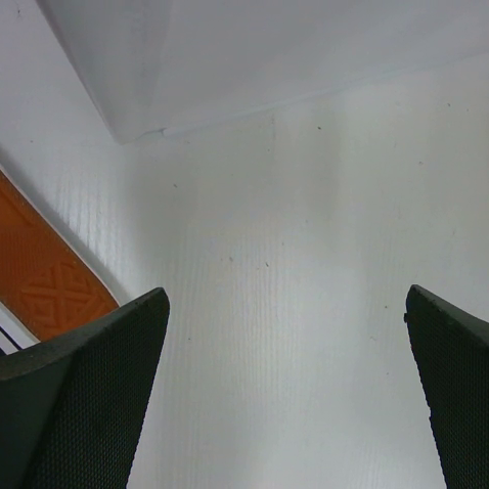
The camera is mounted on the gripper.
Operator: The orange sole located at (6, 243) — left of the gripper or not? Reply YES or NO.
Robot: YES
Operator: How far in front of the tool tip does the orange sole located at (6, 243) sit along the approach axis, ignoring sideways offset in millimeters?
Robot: 56 millimetres
